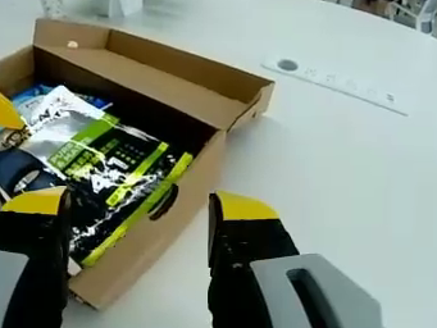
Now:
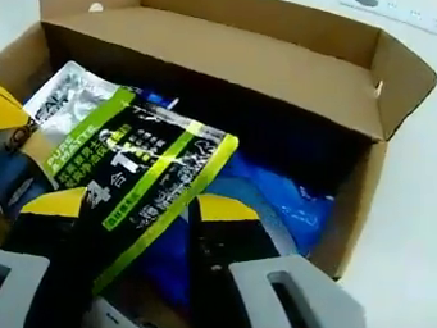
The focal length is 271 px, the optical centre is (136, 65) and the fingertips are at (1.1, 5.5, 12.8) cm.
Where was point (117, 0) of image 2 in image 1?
[88, 42]
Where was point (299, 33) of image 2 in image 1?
[213, 82]
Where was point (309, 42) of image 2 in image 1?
[219, 89]
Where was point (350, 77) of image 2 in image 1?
[233, 106]
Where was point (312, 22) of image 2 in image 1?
[222, 74]
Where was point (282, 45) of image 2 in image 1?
[201, 89]
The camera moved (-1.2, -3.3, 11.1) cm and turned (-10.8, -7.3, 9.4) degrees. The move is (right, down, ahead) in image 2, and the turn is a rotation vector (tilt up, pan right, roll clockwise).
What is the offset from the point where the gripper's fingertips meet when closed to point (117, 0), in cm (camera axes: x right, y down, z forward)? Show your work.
Same point in image 1: (88, 42)
Lens distortion: small
Without the rotation = (88, 42) rotated by (10.8, 7.3, -9.4) degrees = (115, -4)
Disparity in y = -4 - 0 = -4 px, too small to triangulate
Depth ≈ 33.2 cm
Right of the camera ≈ -2.4 cm
Down from the camera ≈ -8.1 cm
Offset = (right, down, depth) - fingertips = (-2.4, -8.1, 33.2) - (1.1, 5.5, 12.8) = (-3.5, -13.6, 20.4) cm
If I closed now, would that point be between the fingertips? no
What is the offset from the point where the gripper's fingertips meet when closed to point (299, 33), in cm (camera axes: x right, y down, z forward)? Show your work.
Same point in image 1: (213, 82)
Lens distortion: too large to triangulate
Depth ≈ 22.6 cm
Right of the camera ≈ 15.6 cm
Down from the camera ≈ -3.0 cm
Offset = (right, down, depth) - fingertips = (15.6, -3.0, 22.6) - (1.1, 5.5, 12.8) = (14.5, -8.5, 9.8) cm
If I closed now, would that point be between the fingertips? no
